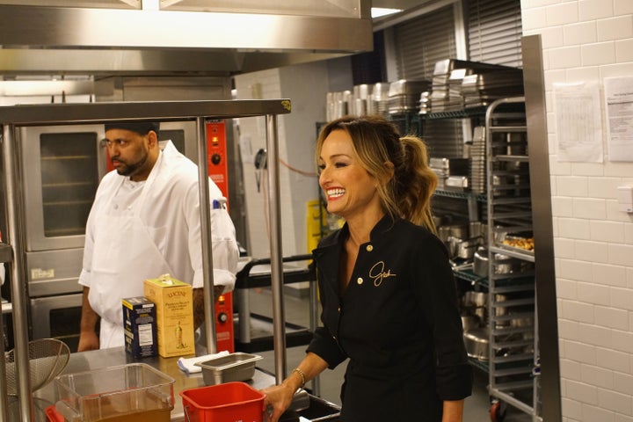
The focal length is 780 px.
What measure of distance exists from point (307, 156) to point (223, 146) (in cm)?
495

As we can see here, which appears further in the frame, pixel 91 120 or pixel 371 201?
pixel 371 201

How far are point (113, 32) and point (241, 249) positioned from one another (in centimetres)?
341

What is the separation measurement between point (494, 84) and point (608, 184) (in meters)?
1.85

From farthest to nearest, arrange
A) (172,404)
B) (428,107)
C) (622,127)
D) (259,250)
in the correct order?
(259,250)
(428,107)
(622,127)
(172,404)

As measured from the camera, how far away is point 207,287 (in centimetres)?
251

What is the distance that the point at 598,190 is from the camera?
11.8ft

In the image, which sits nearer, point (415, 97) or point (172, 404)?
point (172, 404)

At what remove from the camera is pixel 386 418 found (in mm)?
2234

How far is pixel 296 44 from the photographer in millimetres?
2404

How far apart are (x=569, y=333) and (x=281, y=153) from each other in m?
6.01

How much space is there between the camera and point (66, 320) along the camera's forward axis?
4.70 meters

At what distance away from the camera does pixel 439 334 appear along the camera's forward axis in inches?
84.0

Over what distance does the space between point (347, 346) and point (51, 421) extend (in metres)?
0.84

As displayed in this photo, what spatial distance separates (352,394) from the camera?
2.32 metres

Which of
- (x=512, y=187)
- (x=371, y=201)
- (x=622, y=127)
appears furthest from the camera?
(x=512, y=187)

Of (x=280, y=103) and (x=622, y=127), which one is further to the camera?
(x=622, y=127)

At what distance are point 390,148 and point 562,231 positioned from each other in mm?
1779

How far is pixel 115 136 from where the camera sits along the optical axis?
3619mm

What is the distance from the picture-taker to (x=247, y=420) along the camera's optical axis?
1.88 metres

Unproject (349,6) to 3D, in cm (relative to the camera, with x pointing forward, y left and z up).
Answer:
(249, -11, 65)

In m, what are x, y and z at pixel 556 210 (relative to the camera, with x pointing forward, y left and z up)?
(3.84, -1.19, 0.00)

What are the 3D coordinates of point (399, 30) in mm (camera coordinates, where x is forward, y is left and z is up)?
(8477, -905, 1967)
